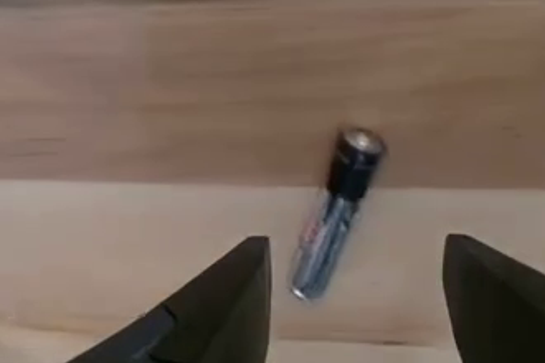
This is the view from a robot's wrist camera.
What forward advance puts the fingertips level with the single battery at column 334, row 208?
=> 1.7 cm from the fingertips.
